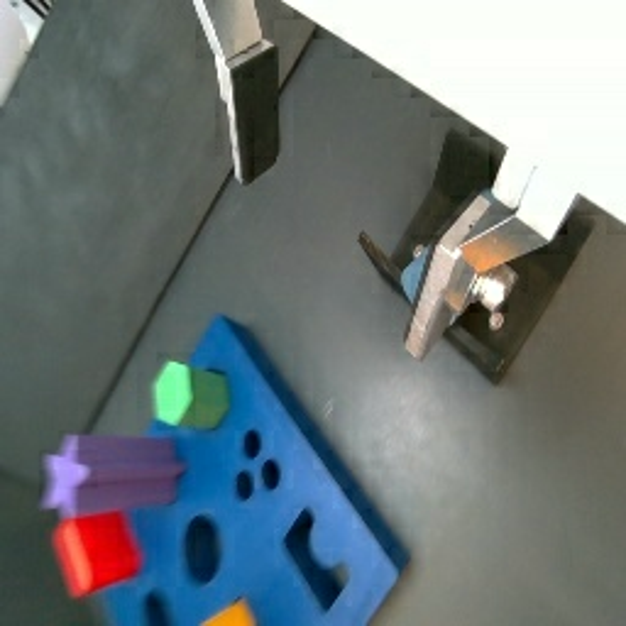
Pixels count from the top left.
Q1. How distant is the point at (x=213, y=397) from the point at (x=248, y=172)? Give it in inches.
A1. Approximately 8.6 inches.

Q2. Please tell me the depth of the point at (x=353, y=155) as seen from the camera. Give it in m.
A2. Approximately 0.392 metres.

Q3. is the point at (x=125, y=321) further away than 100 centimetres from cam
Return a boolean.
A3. False

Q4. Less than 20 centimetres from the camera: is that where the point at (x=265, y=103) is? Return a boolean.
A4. True

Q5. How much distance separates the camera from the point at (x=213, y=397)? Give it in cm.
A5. 32.8 centimetres or so.

